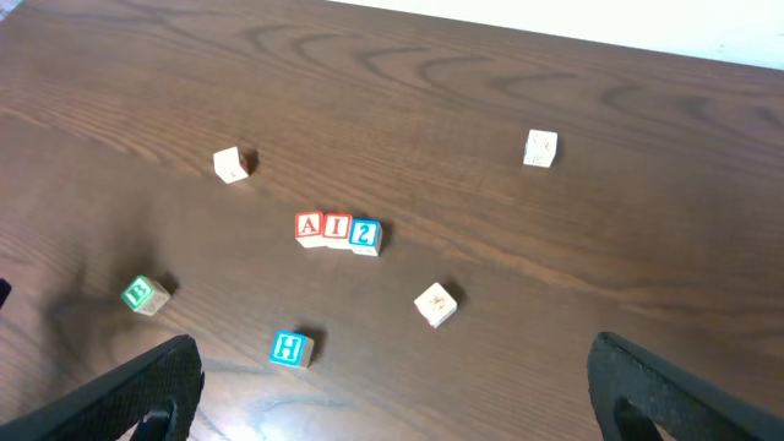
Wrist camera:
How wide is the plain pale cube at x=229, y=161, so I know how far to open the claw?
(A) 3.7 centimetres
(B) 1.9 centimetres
A
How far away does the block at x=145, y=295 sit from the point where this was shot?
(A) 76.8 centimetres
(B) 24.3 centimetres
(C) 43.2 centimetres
C
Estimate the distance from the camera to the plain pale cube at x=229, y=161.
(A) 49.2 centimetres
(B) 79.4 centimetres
A
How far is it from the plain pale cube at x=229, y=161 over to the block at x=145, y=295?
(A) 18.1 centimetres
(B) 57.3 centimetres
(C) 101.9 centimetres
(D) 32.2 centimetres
A
